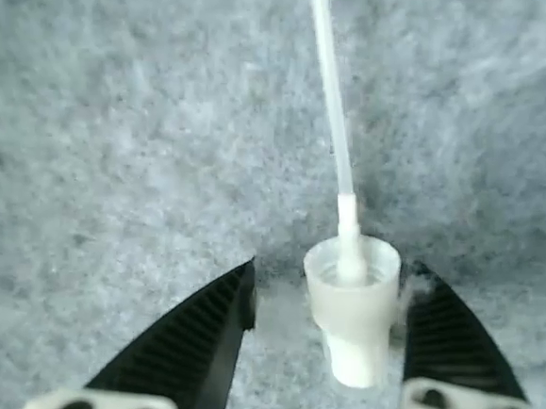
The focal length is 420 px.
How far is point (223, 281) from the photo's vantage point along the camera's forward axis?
0.115 meters

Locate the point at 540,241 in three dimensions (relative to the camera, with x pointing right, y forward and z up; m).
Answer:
(0.071, 0.114, -0.010)

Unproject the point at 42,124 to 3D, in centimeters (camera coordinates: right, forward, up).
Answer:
(-6.0, 11.1, 2.1)

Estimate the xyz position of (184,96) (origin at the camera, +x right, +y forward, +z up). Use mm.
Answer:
(-22, 105, 27)

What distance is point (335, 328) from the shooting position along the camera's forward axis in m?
0.103

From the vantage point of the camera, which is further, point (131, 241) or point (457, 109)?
point (131, 241)

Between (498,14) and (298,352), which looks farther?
(298,352)

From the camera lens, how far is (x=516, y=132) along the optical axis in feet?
0.338

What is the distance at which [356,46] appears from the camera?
9.8 centimetres

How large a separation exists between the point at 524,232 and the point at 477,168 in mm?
23

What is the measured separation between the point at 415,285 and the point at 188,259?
0.063m

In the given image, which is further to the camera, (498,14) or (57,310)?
(57,310)

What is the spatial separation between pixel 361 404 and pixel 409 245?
0.199ft

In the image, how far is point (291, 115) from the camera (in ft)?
0.344

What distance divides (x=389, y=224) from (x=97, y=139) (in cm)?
8.0

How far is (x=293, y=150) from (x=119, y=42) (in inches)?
1.92

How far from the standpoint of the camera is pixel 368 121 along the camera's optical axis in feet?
0.342

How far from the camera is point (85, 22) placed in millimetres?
100

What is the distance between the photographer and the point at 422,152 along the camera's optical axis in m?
0.106

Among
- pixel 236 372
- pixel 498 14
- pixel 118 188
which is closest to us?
pixel 498 14

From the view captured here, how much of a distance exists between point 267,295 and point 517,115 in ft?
0.263

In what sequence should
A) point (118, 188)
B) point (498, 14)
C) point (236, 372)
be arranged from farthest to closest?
point (236, 372)
point (118, 188)
point (498, 14)

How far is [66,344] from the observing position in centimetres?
14.0
